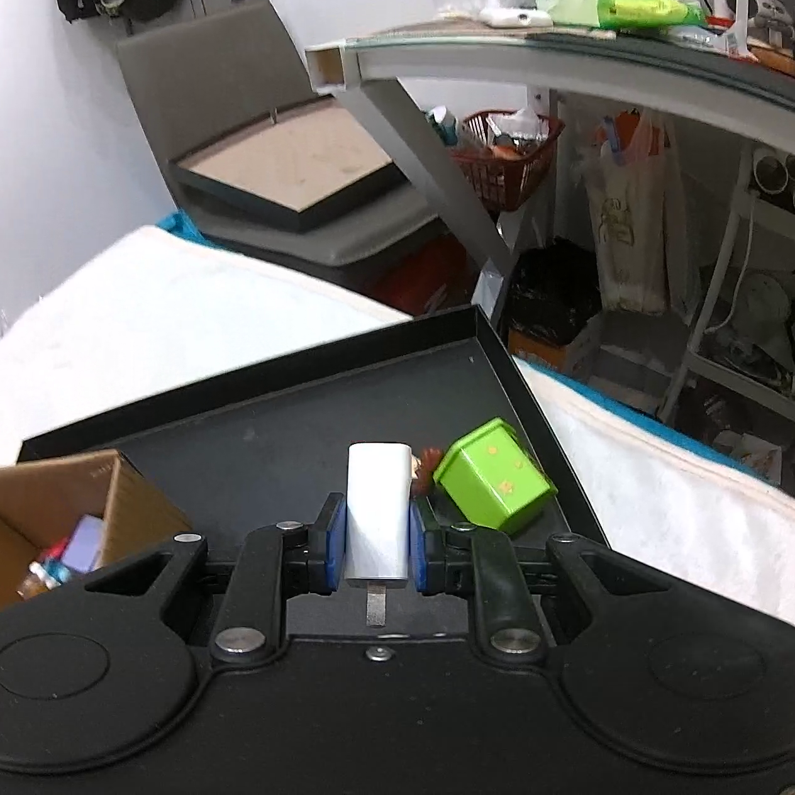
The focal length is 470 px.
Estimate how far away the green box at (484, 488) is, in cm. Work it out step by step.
Real size ≈ 4.7 cm
Edges: (460, 509), (526, 453)
Size in pixels = √((526 - 460)² + (509 - 453)²) = 87 px
Distance = focal length · real size / size in pixels = 470 · 4.7 / 87 = 25.4 cm
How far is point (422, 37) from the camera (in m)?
0.255
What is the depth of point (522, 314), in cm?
70.4
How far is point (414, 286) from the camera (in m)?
0.712
